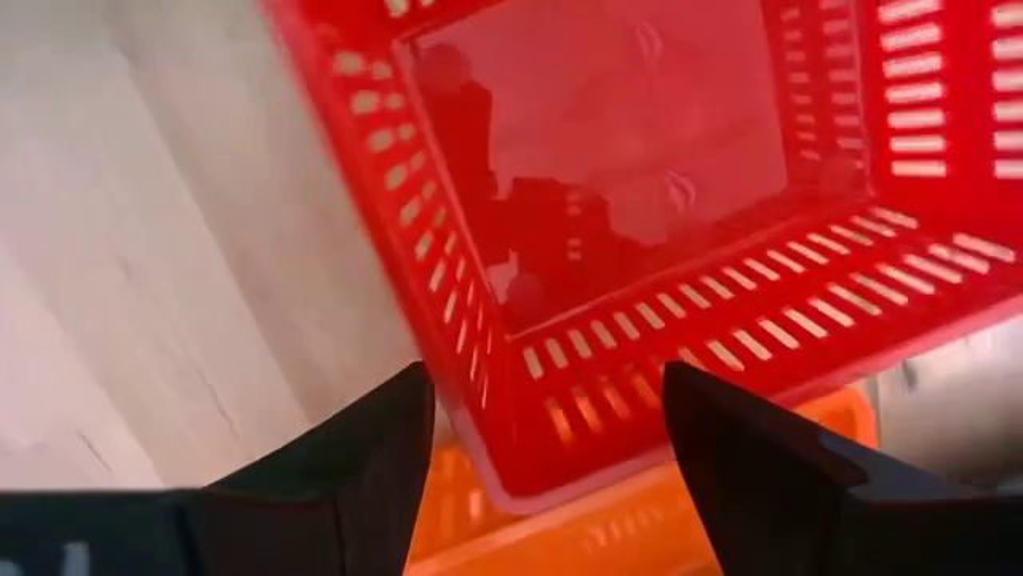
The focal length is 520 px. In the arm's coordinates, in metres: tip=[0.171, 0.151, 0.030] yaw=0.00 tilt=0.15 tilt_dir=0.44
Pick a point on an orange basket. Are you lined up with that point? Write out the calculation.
Orange basket: at (640, 520)
Going straight down, the gripper lands at: (528, 314)
Offset right in the picture ≈ 0.040 m
Offset up in the picture ≈ -0.077 m
Picture right, in the arm's axes = (cos(yaw), sin(yaw)) = (cos(0.00), sin(0.00)) = (1.000, 0.000)
Picture up, in the arm's axes = (-sin(yaw), cos(yaw)) = (0.000, 1.000)
Move = offset right · picture right + offset up · picture up = 0.040 · (1.000, 0.000) + (-0.077) · (0.000, 1.000) = (0.040, -0.077) m
Target = tip + move = (0.171, 0.151) + (0.040, -0.077) = (0.211, 0.074) m
Length of the move = √(0.040² + (-0.077)²) = 0.087 m
Lined up (within 0.02 m)? 0.087 ≥ 0.02, so no
